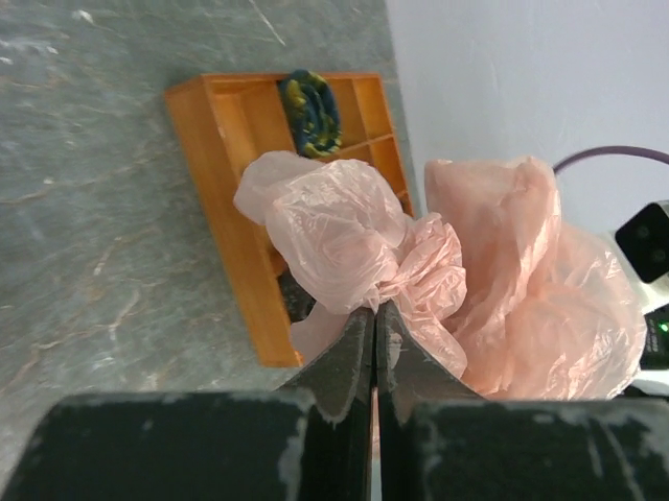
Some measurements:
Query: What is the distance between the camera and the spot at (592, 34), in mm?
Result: I'd say 686 millimetres.
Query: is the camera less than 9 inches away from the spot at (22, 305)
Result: no
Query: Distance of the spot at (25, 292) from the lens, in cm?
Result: About 28.8 centimetres.
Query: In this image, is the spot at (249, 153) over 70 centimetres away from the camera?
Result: no
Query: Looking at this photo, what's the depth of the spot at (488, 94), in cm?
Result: Depth: 78.0 centimetres.
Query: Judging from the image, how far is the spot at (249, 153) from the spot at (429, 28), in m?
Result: I'd say 0.539 metres.
